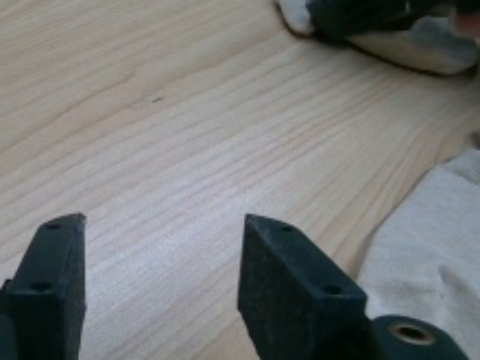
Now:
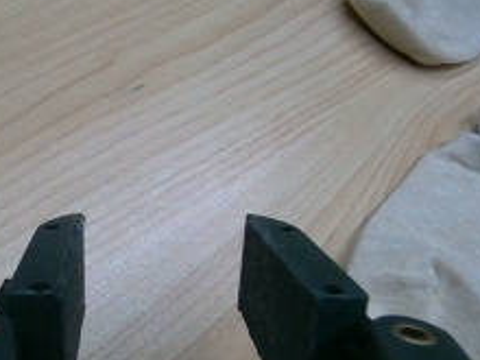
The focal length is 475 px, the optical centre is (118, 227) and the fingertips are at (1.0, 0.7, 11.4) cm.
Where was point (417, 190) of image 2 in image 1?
[424, 202]
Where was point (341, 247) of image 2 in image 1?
[352, 254]
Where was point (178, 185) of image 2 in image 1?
[197, 192]
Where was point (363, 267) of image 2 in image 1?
[373, 272]
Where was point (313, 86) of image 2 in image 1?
[325, 101]
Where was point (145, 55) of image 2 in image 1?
[164, 69]
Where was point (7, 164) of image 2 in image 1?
[34, 169]
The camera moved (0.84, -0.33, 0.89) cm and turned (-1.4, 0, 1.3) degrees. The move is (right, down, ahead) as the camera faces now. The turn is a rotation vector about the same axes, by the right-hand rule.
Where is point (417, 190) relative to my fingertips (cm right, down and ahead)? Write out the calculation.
In image 1: (424, 202)
Lens distortion: small
Without the rotation = (424, 202) rotated by (1.4, 0, -1.3) degrees = (424, 183)
Parallax in x = 424 − 417 = 7 px, too small to triangulate
Depth by eye ≈ 17.8 cm
Right of the camera = (x − centre x) × depth / focal length = (417 − 118) × 17.8 / 475 = 11.2 cm
Down from the camera = (y − centre y) × depth / focal length = (190 − 227) × 17.8 / 475 = -1.4 cm
Offset = (right, down, depth) − fingertips = (11.2, -1.4, 17.8) − (1.0, 0.7, 11.4) = (10.2, -2.1, 6.4) cm
Is that point where the fingertips would close? no
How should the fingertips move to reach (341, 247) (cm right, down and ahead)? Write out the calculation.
In image 1: (352, 254)
Lens distortion: small
Without the rotation = (352, 254) rotated by (1.4, 0, -1.3) degrees = (352, 237)
Parallax in x = 352 − 341 = 11 px
Pixels from centre = 352 − 118 = 234 px
Depth = (focal length × move right − pixels from centre × move ahead) / parallax = (475 × 0.84 − 234 × 0.89) / 11 = (399 − 208.26) / 11 = 190.74 / 11 = 17.3 cm
Right of the camera = (x − centre x) × depth / focal length = (341 − 118) × 17.3 / 475 = 8.1 cm
Down from the camera = (y − centre y) × depth / focal length = (247 − 227) × 17.3 / 475 = 0.7 cm
Offset = (right, down, depth) − fingertips = (8.1, 0.7, 17.3) − (1.0, 0.7, 11.4) = (7.1, 0.0, 5.9) cm
Is that point where the fingertips would close? no
